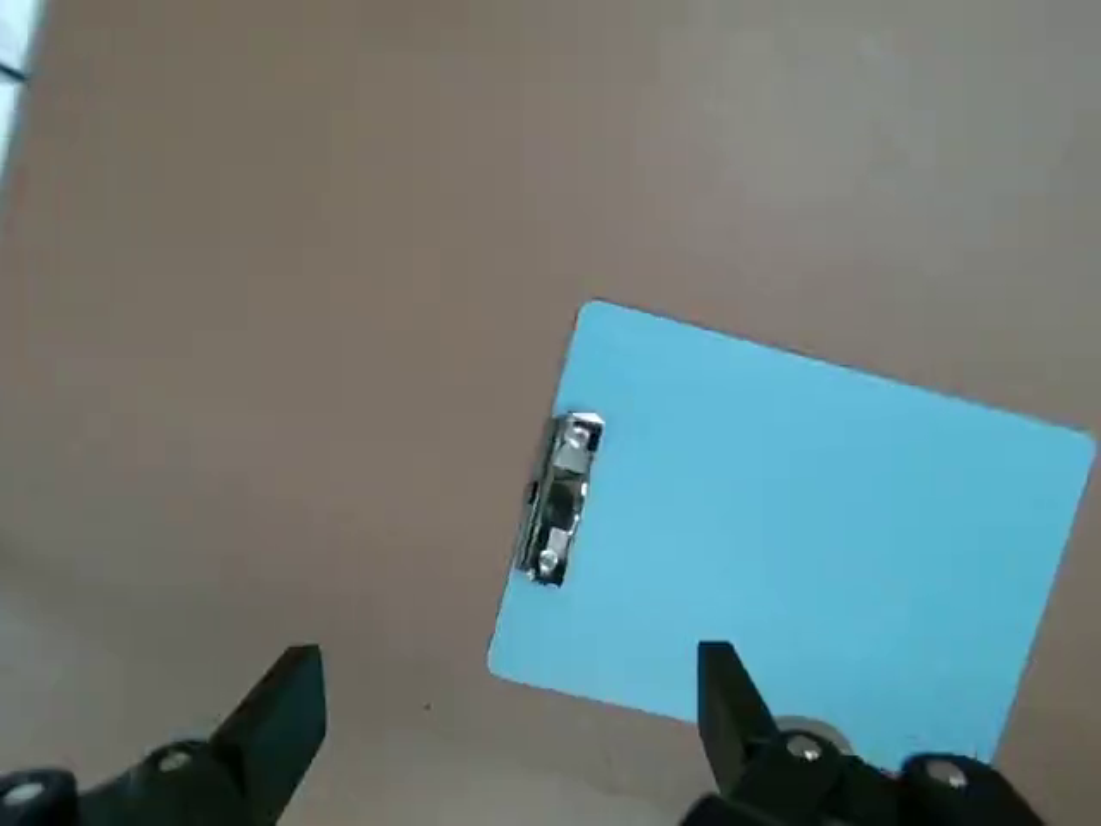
Q: Give the position of the silver clip in the camera frame (x right, y down, z forward), in cm.
A: (0.2, 4.2, 37.1)
